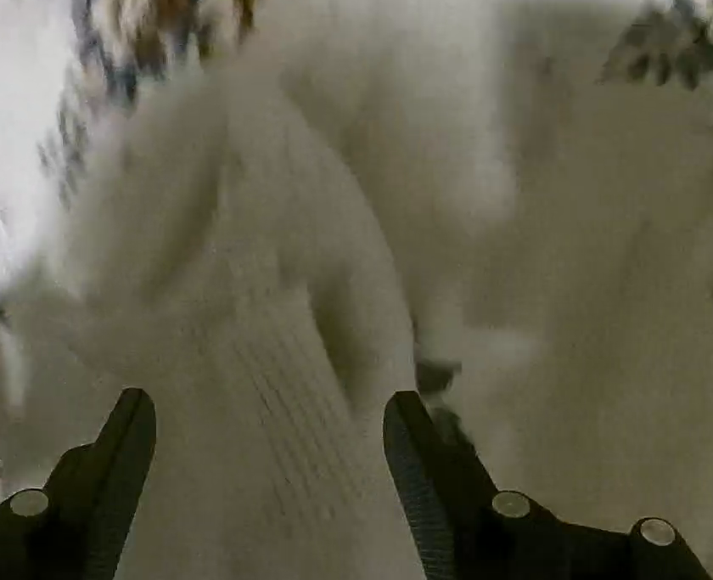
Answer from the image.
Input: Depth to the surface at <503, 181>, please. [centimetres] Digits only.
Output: 14.3
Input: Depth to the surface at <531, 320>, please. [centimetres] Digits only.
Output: 14.3
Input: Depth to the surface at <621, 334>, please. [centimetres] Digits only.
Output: 13.5
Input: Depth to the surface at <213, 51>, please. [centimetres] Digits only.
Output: 17.7
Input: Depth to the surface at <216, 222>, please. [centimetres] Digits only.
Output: 17.5
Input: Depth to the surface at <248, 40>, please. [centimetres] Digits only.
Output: 17.0
